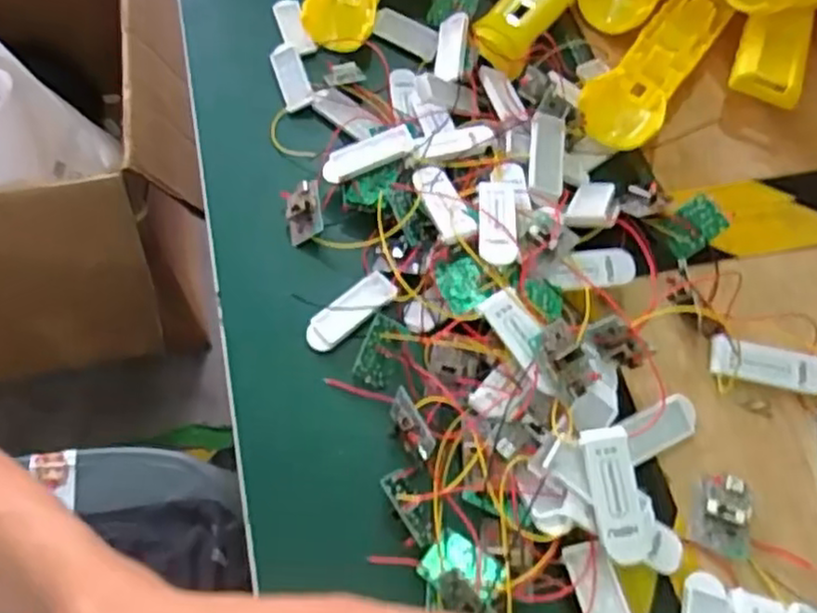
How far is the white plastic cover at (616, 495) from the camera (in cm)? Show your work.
Endpoints: (603, 427), (635, 566)
True size ≈ 6.5 cm
Size in the image = √((635 − 603)² + (566 − 427)²) = 143 px
Focal length ≈ 720 px
Depth = focal length × true size / size in the image = 720 × 6.5 / 143 = 32.7 cm
